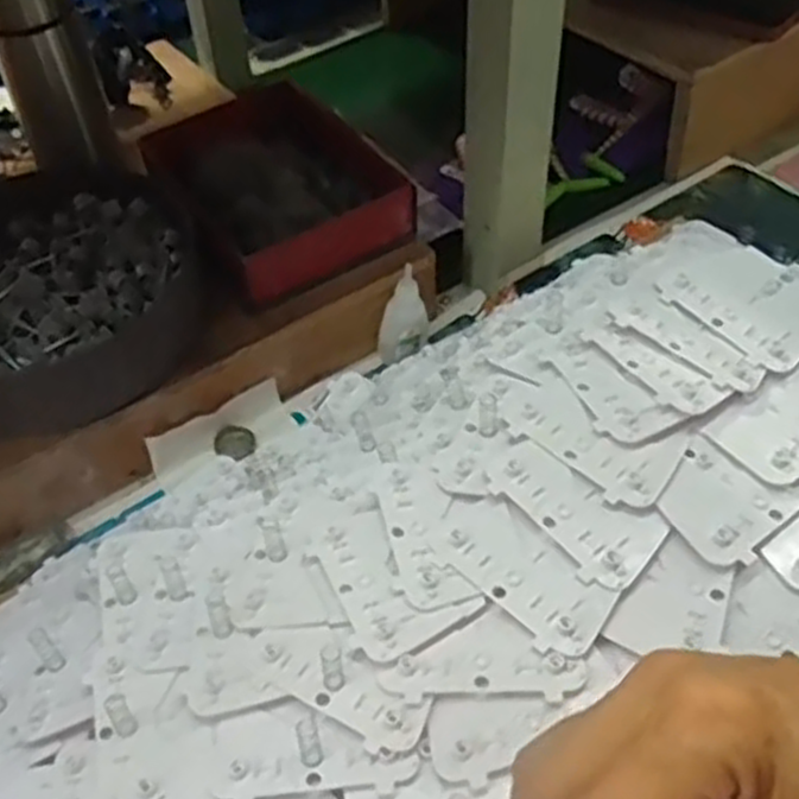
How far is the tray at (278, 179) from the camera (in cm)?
64.8
